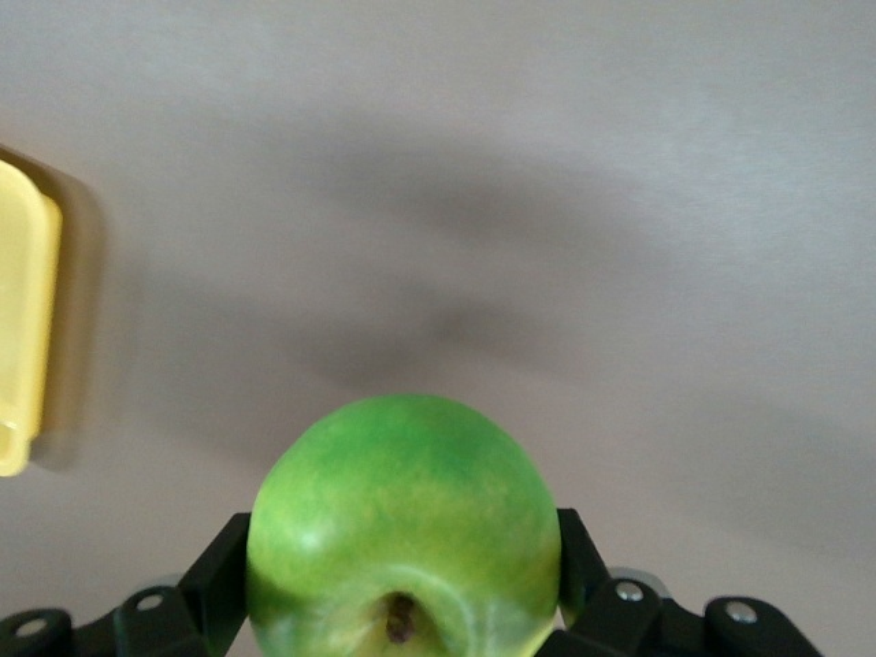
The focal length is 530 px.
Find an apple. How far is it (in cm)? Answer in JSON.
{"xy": [403, 537], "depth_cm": 11.0}
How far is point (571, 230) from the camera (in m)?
0.290
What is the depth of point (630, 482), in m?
0.318
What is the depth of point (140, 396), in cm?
41.1
